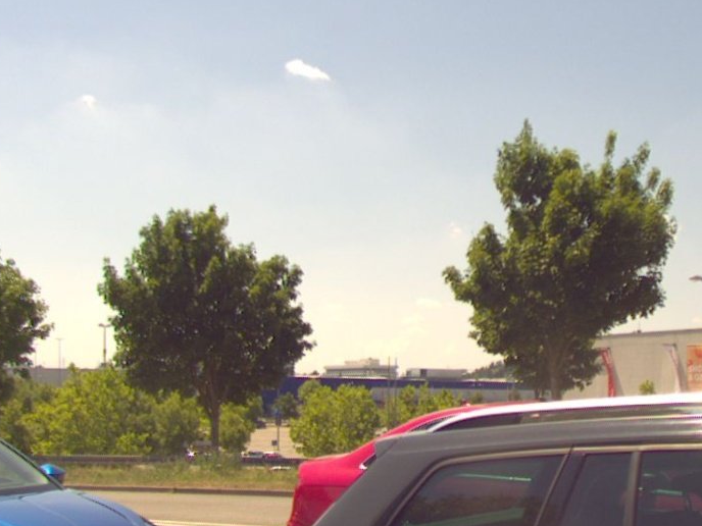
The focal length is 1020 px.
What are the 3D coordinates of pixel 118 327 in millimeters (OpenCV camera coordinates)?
(-7919, 2182, 35097)

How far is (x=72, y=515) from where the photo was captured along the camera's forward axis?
5.21 meters

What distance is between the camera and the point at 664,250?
1003 inches

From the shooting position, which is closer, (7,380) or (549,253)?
(549,253)

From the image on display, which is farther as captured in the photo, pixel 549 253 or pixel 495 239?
pixel 495 239

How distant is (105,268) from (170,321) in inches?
110

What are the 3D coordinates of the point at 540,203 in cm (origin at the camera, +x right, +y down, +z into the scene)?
(477, -144, 2582)

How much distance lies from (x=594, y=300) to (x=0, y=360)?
23.9 meters

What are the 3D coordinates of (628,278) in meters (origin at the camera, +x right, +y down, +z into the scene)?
(6.34, 0.36, 23.22)

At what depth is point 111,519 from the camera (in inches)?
204

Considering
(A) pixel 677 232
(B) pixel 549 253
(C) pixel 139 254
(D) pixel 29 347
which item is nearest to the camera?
(B) pixel 549 253

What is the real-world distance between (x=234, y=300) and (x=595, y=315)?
45.5ft

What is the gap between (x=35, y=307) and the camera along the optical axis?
39996 millimetres

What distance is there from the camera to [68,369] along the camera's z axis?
2302 inches

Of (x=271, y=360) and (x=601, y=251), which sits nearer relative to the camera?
(x=601, y=251)

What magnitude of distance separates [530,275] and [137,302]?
15.2m

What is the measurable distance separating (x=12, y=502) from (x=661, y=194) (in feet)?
70.8

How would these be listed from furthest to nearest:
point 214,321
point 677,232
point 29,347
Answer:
point 29,347, point 214,321, point 677,232

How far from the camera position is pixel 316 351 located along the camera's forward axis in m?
35.4

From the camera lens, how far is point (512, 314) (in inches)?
948

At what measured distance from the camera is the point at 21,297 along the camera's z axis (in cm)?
3904

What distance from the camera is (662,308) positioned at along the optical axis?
24.8 metres

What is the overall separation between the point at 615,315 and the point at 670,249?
2693 millimetres
